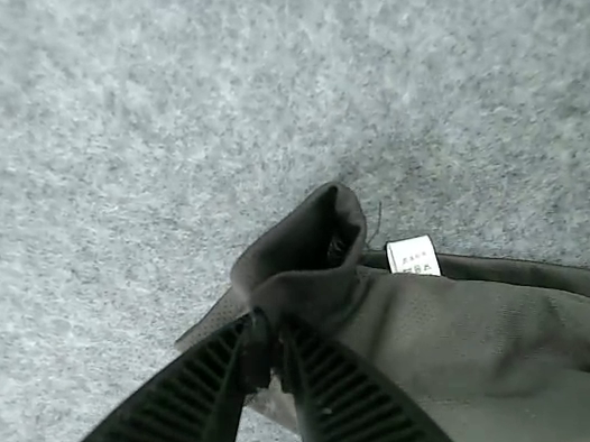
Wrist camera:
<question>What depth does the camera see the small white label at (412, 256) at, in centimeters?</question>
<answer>around 16.0 cm</answer>
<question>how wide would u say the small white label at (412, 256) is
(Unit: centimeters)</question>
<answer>around 1.1 cm</answer>
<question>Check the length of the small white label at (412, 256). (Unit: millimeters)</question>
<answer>around 16 mm</answer>
